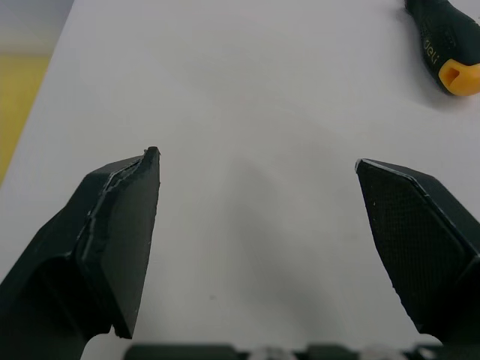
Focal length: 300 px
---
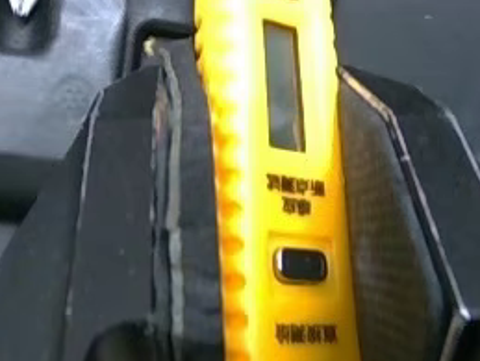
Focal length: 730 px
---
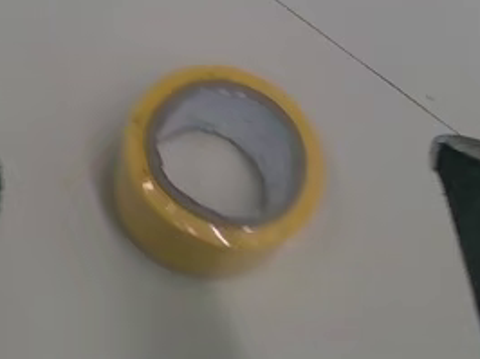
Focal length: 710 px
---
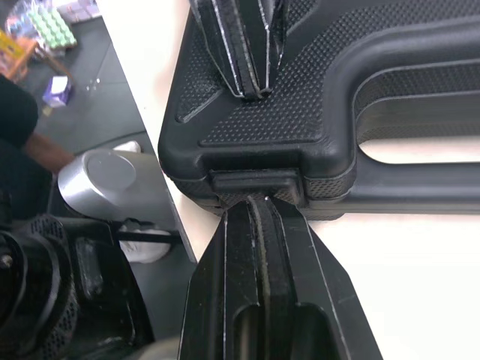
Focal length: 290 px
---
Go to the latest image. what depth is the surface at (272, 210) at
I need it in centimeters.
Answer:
approximately 8.2 centimeters
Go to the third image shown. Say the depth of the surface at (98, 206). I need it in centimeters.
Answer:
approximately 15.3 centimeters
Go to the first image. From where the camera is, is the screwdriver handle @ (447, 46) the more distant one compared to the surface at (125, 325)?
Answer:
yes
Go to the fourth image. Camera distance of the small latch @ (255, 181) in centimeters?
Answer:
approximately 9.2 centimeters
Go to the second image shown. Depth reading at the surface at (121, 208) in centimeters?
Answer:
approximately 6.4 centimeters
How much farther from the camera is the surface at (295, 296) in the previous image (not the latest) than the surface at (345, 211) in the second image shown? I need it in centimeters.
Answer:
7.3 centimeters
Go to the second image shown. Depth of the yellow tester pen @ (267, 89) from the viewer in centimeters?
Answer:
approximately 8.5 centimeters
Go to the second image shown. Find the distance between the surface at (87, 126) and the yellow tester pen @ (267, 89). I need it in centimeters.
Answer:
approximately 2.2 centimeters
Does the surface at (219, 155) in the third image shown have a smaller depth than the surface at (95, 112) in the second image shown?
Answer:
no
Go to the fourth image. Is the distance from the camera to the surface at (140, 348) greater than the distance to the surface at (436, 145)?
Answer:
yes
